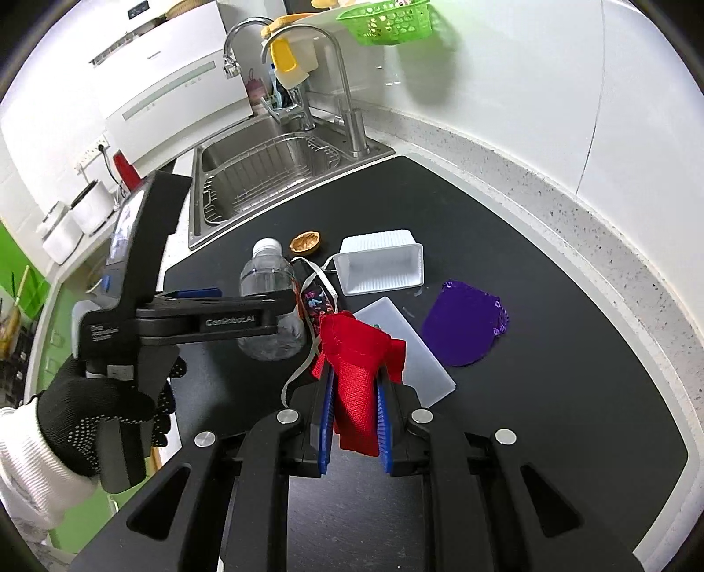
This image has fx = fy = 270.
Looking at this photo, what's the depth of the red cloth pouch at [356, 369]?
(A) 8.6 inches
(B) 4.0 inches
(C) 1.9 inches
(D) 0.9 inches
B
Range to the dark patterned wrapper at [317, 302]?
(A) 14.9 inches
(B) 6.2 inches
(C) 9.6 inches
C
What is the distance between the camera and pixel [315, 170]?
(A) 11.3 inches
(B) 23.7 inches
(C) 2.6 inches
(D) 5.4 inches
B
